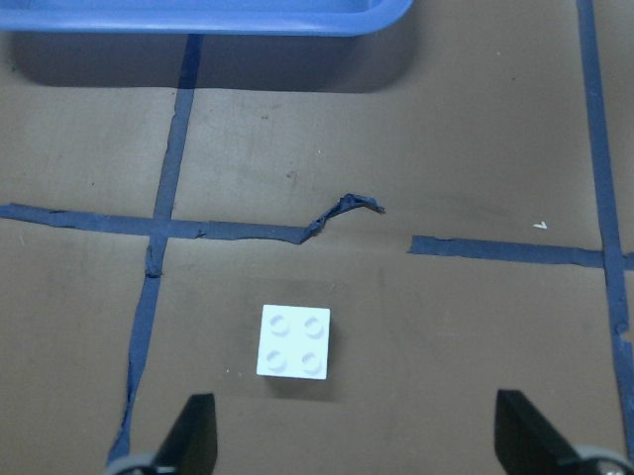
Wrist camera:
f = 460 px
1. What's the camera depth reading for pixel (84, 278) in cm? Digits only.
24.3
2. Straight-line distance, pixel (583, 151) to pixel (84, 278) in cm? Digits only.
28.3
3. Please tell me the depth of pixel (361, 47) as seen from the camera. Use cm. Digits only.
27.9
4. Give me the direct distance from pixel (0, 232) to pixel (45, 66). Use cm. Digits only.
10.6
